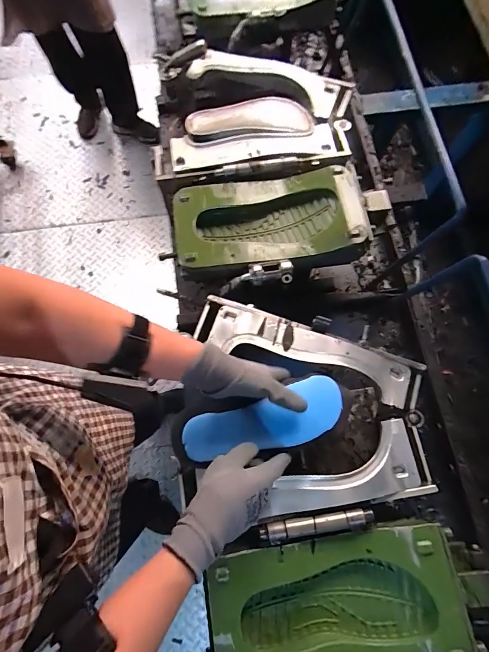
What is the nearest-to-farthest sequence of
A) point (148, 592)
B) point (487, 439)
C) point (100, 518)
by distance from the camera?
point (148, 592) → point (100, 518) → point (487, 439)

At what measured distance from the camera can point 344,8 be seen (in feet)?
2.63

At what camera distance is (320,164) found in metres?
0.65

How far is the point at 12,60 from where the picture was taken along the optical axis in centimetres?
177.6

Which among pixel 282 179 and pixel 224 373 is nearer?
pixel 224 373

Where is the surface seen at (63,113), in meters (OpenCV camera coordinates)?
(-0.927, -1.074, 1.722)

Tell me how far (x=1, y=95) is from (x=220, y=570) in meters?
2.36

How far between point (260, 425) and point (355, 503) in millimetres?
172

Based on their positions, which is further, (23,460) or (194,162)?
(194,162)

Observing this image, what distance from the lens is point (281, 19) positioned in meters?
0.80

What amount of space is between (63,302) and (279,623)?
0.51 metres

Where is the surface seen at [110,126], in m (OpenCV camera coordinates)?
(-0.660, -0.972, 1.663)

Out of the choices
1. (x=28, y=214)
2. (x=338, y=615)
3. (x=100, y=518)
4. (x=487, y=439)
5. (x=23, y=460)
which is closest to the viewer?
(x=23, y=460)

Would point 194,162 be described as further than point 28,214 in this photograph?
No

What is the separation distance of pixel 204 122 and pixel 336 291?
43.3 cm

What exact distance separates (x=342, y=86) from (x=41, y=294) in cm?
73.0

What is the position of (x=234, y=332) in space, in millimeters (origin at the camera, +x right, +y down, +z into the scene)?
(-19, 13, 558)

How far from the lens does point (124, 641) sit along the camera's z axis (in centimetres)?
27.2

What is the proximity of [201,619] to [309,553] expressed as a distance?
95.5 centimetres

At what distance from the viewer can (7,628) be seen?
21.3 centimetres

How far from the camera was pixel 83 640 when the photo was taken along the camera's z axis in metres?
0.27

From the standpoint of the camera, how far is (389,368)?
550 mm

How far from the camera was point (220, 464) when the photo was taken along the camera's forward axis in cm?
39.7
